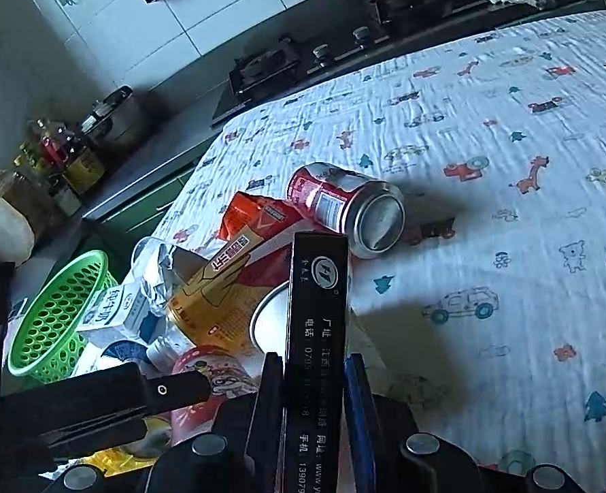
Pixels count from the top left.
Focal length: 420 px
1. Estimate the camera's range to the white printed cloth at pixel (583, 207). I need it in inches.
Approximately 10.8 inches.
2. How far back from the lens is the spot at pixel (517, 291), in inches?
Approximately 10.2 inches.
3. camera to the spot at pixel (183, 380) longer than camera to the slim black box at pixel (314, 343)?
Yes.
